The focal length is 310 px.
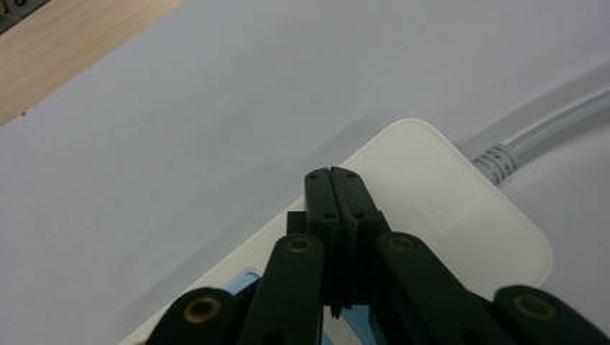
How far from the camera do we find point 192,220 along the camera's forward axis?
0.154m

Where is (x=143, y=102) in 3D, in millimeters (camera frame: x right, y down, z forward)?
(-91, -40, 175)

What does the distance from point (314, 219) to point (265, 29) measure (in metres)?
0.135

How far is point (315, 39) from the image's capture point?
16.7 cm

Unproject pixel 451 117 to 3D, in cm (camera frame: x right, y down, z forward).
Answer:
(6.8, -2.6, 14.6)

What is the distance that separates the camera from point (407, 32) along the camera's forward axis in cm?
16.0

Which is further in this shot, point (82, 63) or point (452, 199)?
point (82, 63)

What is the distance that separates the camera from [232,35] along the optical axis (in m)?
0.176

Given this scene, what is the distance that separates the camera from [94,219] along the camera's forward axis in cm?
16.3

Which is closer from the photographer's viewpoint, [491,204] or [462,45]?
[491,204]

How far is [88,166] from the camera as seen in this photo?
171 mm

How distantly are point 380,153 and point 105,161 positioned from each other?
147mm

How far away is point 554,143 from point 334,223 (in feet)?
0.399

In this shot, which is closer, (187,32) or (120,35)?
(187,32)

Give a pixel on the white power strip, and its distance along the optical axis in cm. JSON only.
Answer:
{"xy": [446, 209], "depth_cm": 10.8}

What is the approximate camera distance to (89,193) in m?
0.167

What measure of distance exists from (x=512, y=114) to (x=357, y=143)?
0.071 metres

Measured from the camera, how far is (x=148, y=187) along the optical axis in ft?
0.531
